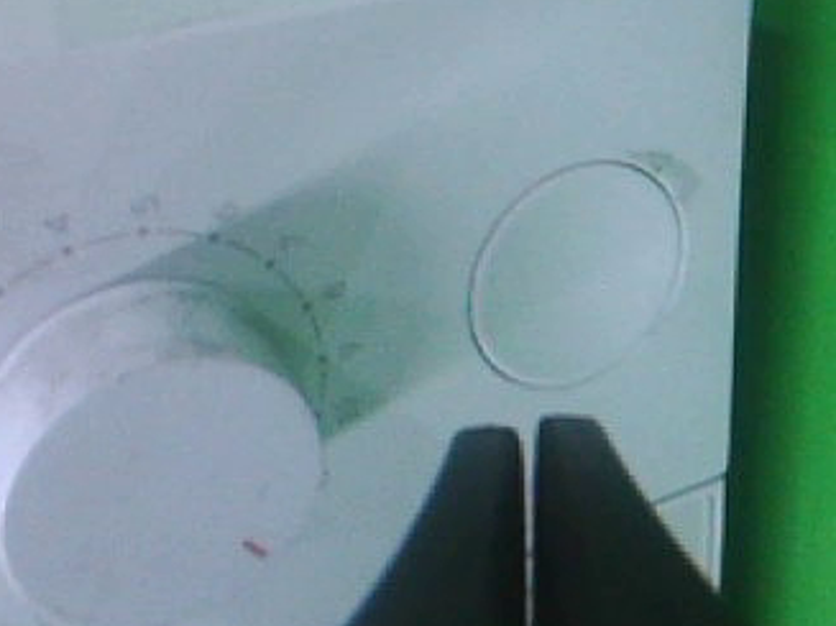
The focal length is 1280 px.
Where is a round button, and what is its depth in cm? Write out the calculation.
Position in the image: (576, 274)
Endpoints: (488, 359), (664, 184)
Apparent size = sqrt((664 - 488)^2 + (359 - 184)^2) = 248 px
Actual size ≈ 3.3 cm
Distance from the camera = focal length * actual size / apparent size = 1280 * 3.3 / 248 = 17.0 cm
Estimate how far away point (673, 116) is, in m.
0.169
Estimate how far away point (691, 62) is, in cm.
16.8
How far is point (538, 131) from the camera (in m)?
0.160
